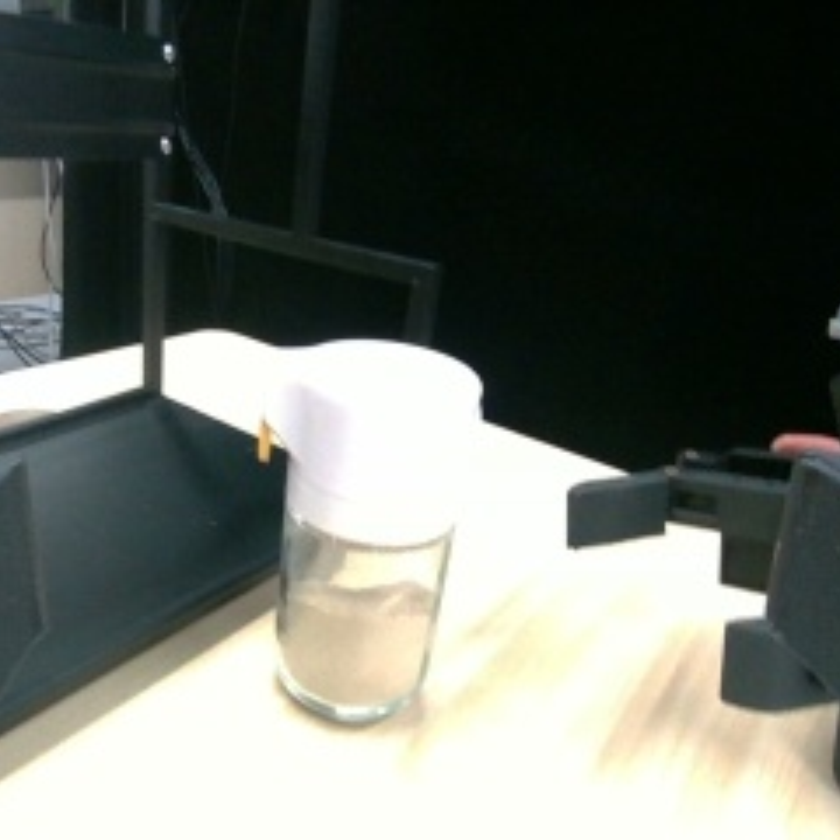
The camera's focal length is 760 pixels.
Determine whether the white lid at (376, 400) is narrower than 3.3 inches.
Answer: Yes.
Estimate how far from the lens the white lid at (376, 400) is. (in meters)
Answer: 0.219 meters.
